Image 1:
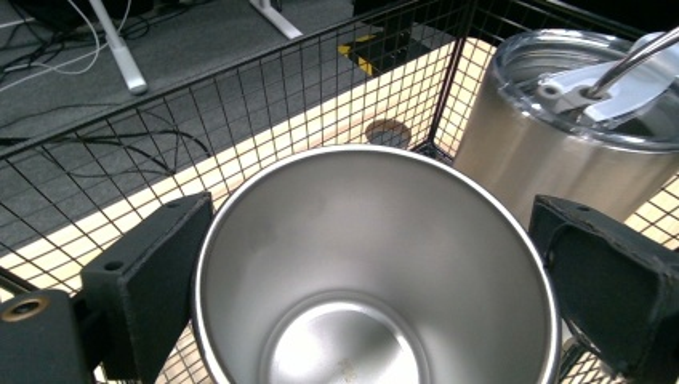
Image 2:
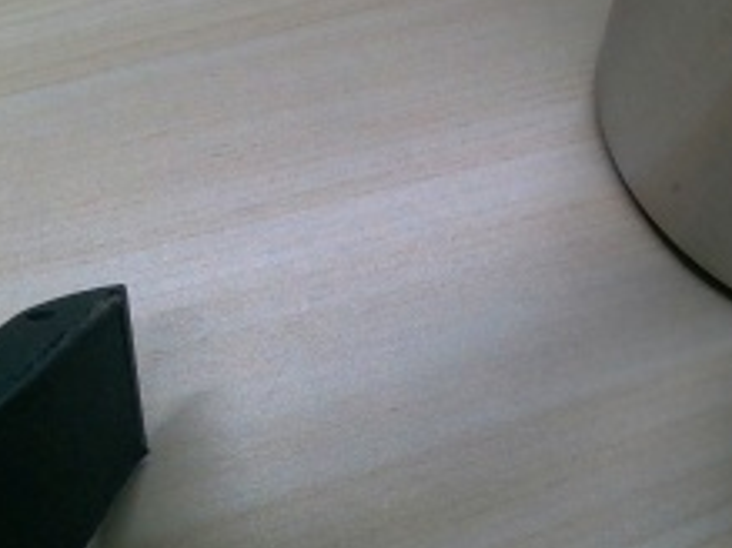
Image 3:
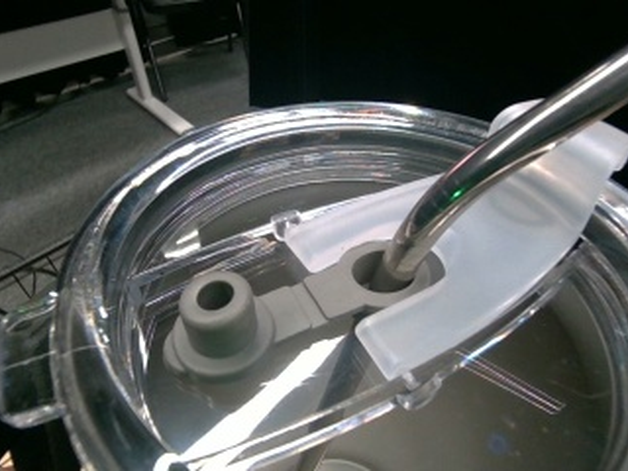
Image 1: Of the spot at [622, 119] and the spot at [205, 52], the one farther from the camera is the spot at [205, 52].
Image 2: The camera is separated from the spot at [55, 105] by 0.15 metres.
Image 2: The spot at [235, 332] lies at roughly 0.12 metres from the camera.
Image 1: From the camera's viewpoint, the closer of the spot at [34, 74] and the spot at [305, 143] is the spot at [305, 143].
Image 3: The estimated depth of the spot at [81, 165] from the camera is 1.57 metres.
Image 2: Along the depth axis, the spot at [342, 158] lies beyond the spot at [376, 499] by 0.03 metres.
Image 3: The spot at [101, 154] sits 1.62 metres from the camera.
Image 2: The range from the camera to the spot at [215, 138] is 0.14 metres.
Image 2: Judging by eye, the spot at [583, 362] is 0.12 metres from the camera.
